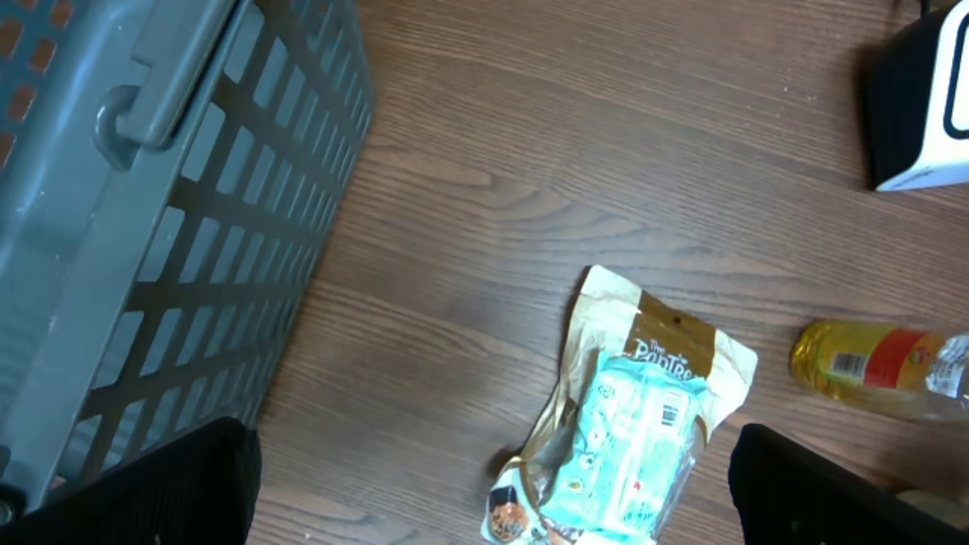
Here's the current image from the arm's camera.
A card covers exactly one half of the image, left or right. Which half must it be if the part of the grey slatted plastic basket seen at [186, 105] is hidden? left
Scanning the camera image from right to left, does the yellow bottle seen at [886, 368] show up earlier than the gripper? yes
